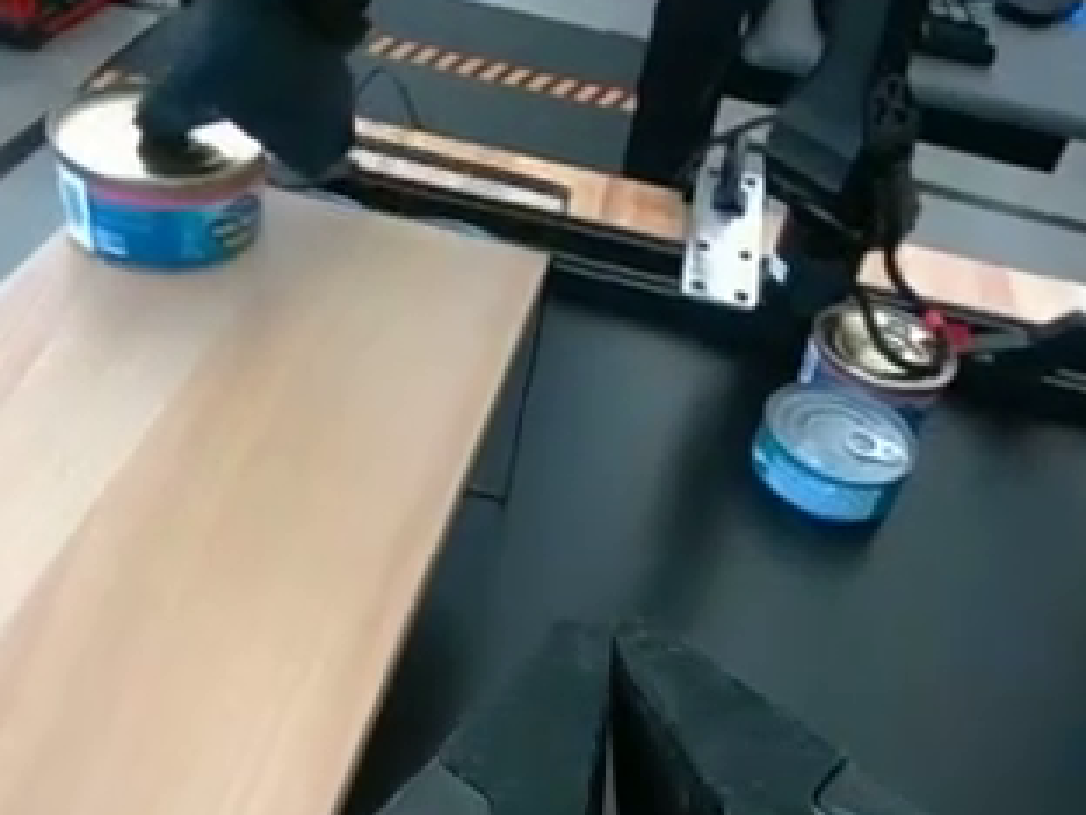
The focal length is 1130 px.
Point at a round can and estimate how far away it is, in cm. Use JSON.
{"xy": [158, 207], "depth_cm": 43.6}
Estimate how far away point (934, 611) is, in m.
0.592
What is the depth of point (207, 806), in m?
0.291
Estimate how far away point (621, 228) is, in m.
0.821
